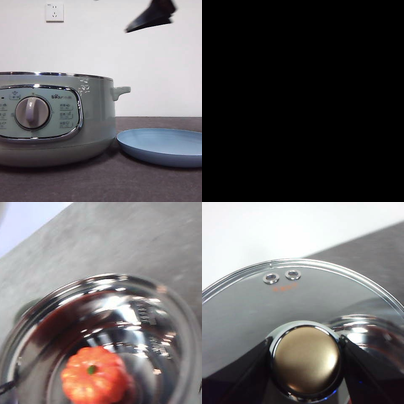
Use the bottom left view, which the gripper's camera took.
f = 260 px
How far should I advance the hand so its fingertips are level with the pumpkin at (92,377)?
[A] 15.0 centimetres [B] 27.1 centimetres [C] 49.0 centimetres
A
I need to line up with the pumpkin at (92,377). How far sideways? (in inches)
0.7 inches to the left
